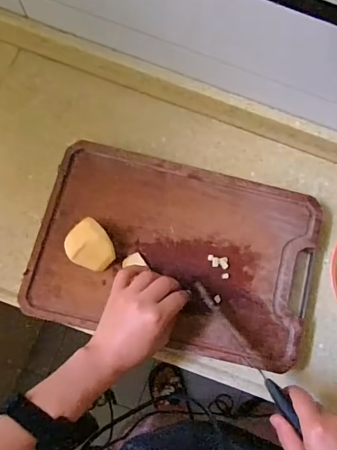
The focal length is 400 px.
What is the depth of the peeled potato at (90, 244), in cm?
49.3
